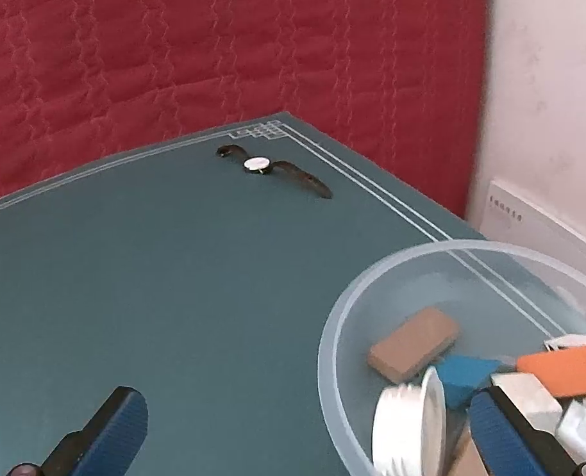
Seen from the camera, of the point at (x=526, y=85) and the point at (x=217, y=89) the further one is the point at (x=526, y=85).
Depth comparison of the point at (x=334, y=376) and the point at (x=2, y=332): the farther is the point at (x=2, y=332).
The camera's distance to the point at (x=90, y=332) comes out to 10.1 inches.
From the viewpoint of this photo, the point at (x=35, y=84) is 17.1 inches away.
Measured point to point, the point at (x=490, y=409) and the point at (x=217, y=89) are 22.4 inches apart.
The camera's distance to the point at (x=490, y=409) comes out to 3.6 inches.
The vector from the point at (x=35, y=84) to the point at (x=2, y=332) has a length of 14.2 inches.
